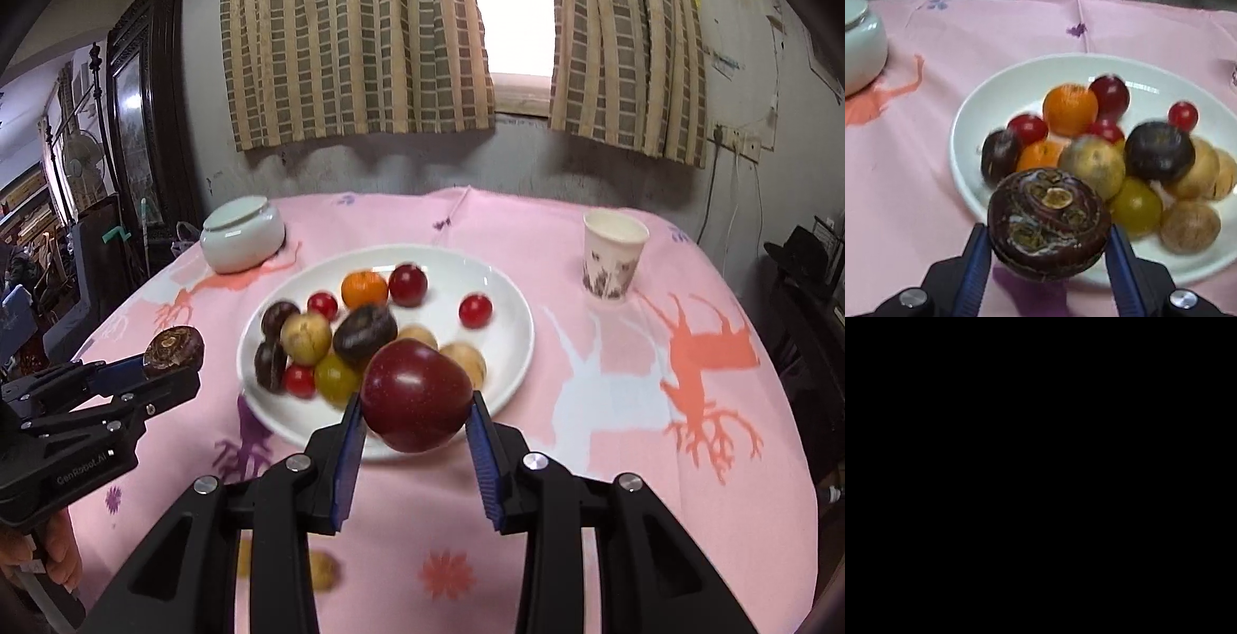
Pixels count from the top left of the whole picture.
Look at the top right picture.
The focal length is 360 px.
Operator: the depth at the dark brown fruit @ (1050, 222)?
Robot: 107 millimetres
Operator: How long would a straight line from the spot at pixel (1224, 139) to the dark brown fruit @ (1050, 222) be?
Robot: 254 millimetres
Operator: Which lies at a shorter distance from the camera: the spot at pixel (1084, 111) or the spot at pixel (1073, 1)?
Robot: the spot at pixel (1084, 111)
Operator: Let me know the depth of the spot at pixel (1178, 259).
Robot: 213 millimetres
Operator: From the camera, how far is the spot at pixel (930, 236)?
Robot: 223 millimetres
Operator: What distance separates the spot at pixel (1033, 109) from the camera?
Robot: 321 millimetres
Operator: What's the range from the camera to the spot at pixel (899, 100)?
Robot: 326 millimetres
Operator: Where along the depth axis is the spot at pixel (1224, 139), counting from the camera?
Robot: 296 millimetres
